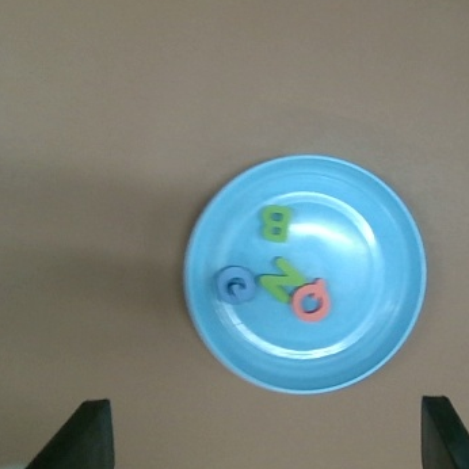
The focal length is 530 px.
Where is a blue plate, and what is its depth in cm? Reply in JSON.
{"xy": [305, 270], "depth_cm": 45.0}
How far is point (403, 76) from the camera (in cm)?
45.7
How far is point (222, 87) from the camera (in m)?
0.44
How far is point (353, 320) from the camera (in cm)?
45.2
